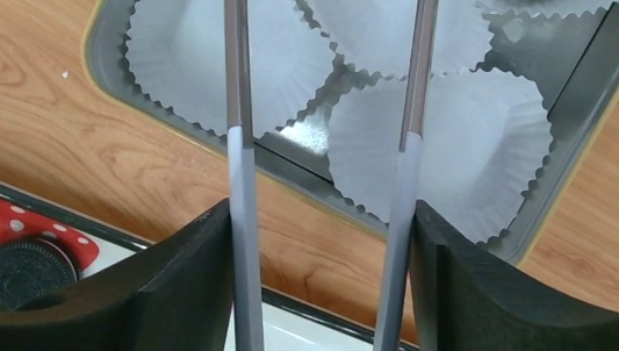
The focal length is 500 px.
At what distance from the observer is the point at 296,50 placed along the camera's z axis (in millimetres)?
211

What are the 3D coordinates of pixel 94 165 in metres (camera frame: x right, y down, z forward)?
(-0.103, -0.005, 0.248)

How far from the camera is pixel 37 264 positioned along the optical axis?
0.244m

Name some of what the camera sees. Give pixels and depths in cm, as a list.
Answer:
- tin (117,7): 18.6 cm

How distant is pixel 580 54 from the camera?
0.208 meters

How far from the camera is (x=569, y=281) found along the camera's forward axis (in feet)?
0.794

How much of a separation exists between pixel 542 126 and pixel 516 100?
15 mm

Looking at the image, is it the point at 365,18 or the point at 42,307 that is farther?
the point at 365,18

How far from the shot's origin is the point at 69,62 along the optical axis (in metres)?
0.240

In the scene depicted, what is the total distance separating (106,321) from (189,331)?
37 millimetres

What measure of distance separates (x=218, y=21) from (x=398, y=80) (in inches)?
3.32

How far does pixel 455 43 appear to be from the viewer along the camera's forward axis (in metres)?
0.199

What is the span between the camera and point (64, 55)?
0.239m

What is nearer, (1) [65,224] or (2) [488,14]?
(2) [488,14]

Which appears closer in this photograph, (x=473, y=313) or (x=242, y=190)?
(x=473, y=313)

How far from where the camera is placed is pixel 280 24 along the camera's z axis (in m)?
0.215

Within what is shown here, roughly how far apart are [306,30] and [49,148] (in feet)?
0.454

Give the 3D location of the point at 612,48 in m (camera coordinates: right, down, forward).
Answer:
(0.130, -0.054, 0.202)
